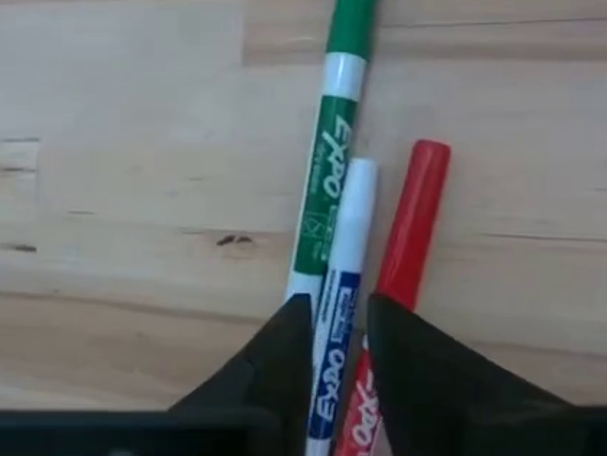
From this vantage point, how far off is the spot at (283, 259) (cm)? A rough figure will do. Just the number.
14
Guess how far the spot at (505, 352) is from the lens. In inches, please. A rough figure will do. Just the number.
5
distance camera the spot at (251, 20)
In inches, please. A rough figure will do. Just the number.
5
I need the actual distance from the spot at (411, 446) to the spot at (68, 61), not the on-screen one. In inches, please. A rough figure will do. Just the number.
6
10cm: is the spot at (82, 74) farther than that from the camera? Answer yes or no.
yes
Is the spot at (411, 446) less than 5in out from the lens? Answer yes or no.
yes
